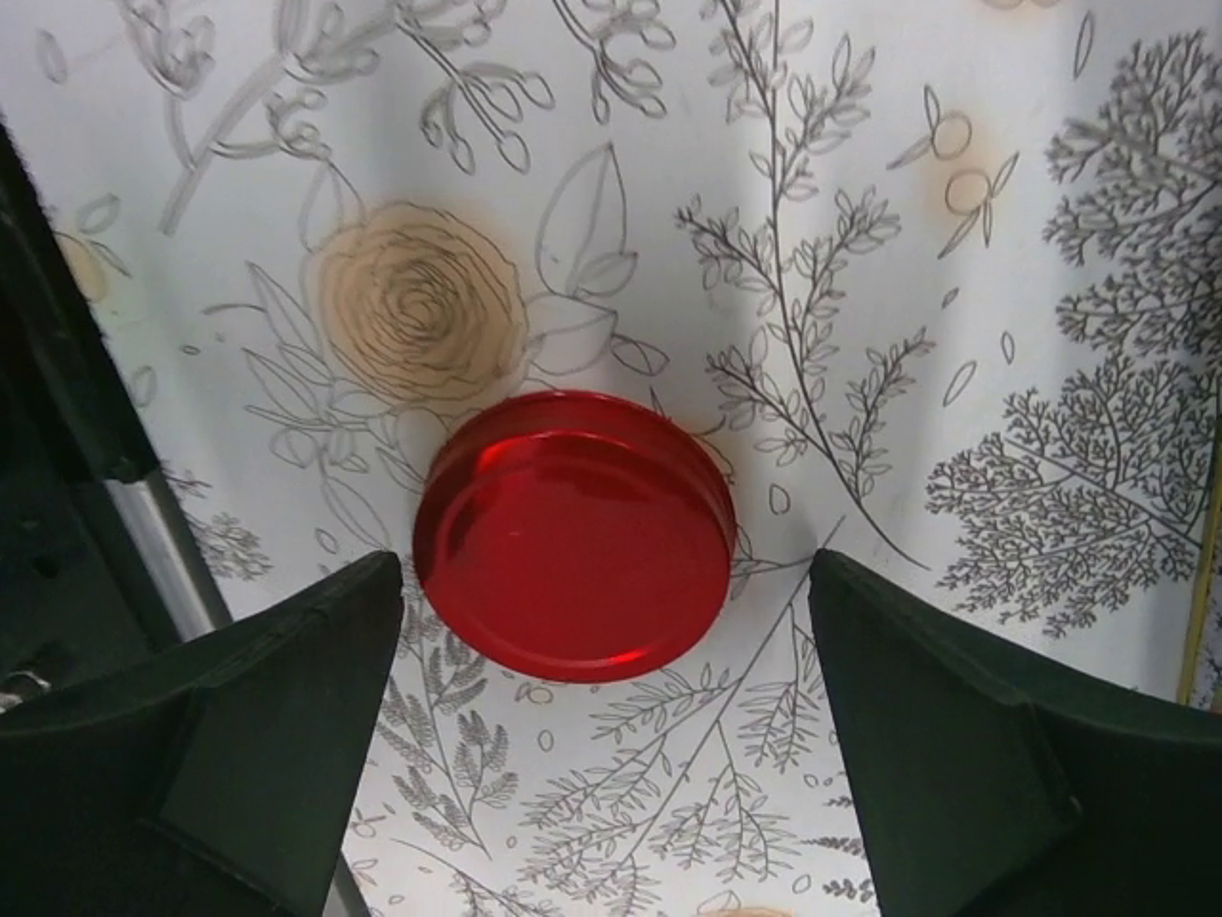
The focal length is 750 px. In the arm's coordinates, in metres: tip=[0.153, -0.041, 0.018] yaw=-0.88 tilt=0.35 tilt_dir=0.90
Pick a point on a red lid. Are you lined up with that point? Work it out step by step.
Red lid: pixel (575, 533)
Spot straight below the gripper: (604, 563)
Offset right in the picture ≈ -0.005 m
Offset up in the picture ≈ 0.009 m
Picture right, in the arm's axes = (cos(yaw), sin(yaw)) = (cos(-0.88), sin(-0.88)) = (0.637, -0.771)
Picture up, in the arm's axes = (-sin(yaw), cos(yaw)) = (0.771, 0.637)
Move = offset right × picture right + offset up × picture up = -0.005 × (0.637, -0.771) + 0.009 × (0.771, 0.637) = (0.004, 0.010) m
Target = tip + move = (0.153, -0.041) + (0.004, 0.010) = (0.157, -0.031) m
Length of the move = √(0.004² + 0.010²) = 0.011 m
Lined up (within 0.02 m)? 0.011 < 0.02, so yes
